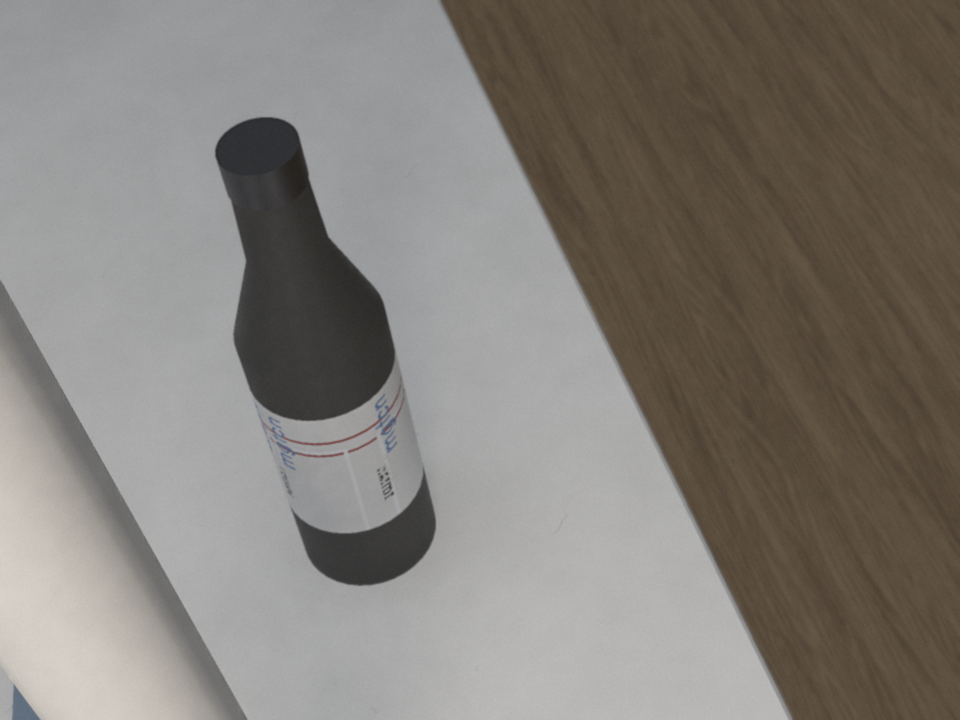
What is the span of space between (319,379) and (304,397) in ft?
0.038

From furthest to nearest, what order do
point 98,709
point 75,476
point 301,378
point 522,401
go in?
1. point 522,401
2. point 301,378
3. point 98,709
4. point 75,476

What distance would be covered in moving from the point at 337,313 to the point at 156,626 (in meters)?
0.256

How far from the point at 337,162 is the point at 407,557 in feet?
0.887

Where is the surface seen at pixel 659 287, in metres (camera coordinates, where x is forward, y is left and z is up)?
(2.088, -0.213, 0.086)

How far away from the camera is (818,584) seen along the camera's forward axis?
179.5 cm

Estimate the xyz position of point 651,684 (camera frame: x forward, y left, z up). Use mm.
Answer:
(717, -70, -132)

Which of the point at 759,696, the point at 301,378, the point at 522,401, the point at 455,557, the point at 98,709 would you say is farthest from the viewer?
the point at 522,401

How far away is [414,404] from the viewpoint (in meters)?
0.829

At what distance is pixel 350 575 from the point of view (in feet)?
2.495

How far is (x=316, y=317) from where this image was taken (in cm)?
65.0

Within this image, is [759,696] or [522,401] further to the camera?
[522,401]

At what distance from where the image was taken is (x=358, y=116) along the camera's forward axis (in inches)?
38.15

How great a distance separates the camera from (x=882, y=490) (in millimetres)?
1860

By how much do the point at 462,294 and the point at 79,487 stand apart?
0.510 meters

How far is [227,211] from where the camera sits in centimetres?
93.2

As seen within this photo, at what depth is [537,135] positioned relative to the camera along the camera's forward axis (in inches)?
90.12

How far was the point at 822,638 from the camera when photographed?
5.752 feet

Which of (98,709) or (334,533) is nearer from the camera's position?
(98,709)

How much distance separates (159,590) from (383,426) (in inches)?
11.36

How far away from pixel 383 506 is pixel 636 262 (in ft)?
4.662

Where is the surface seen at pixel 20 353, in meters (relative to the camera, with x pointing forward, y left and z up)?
(0.345, 0.090, 0.001)
